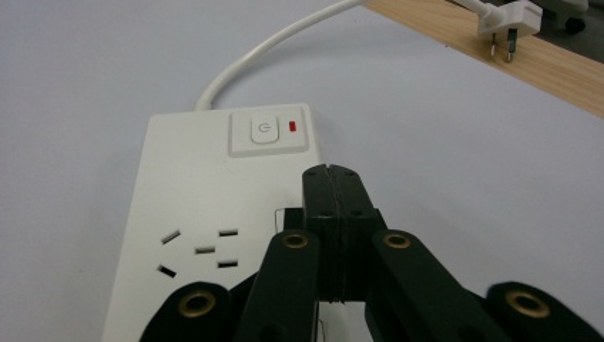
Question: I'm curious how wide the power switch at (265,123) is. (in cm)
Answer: 1.3

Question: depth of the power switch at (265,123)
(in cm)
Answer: 15.3

